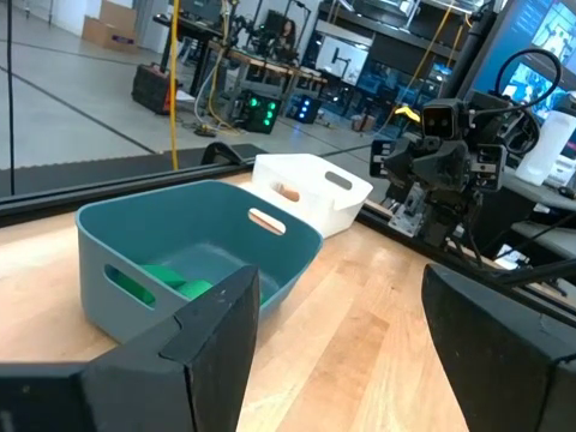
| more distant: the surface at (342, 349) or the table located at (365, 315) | the table located at (365, 315) |
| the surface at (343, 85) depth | 5259 millimetres |
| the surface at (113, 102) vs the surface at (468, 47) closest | the surface at (468, 47) |
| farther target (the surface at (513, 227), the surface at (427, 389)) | the surface at (513, 227) |
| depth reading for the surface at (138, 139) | 3021 millimetres |
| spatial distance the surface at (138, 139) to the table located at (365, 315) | 2943 millimetres |
